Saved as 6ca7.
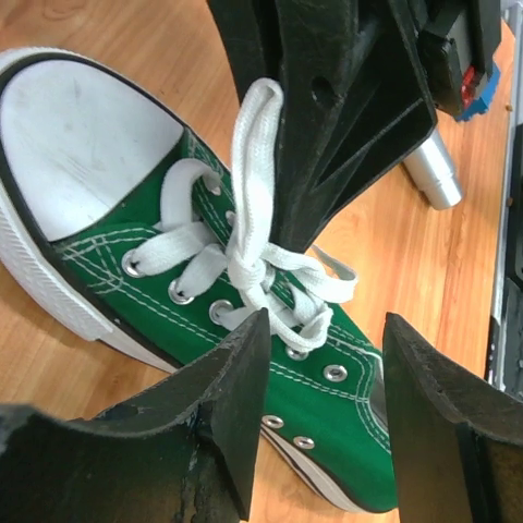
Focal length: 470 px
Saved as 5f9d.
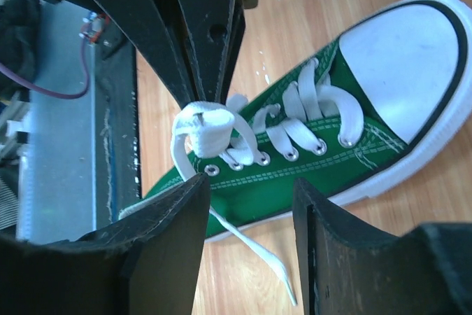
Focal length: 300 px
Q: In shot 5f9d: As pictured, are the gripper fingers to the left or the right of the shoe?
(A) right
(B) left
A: (B) left
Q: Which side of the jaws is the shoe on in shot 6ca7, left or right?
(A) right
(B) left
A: (B) left
